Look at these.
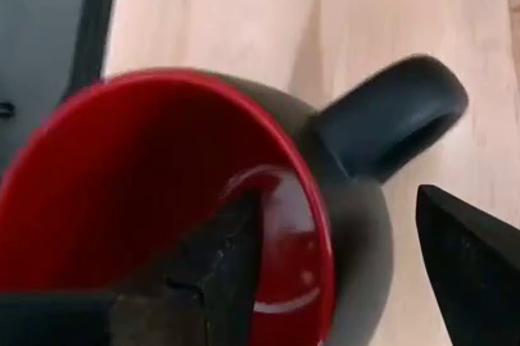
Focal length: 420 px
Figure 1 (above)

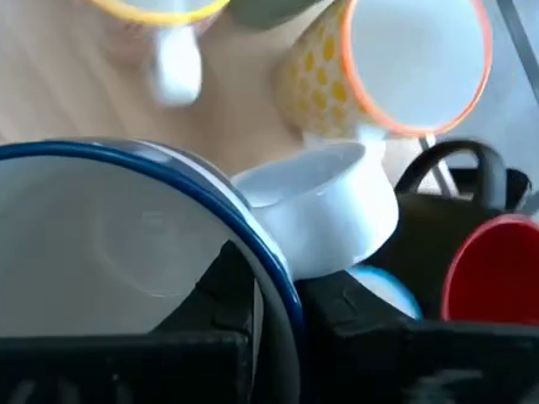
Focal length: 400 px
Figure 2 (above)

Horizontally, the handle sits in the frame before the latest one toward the right.
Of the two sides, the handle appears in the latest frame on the left.
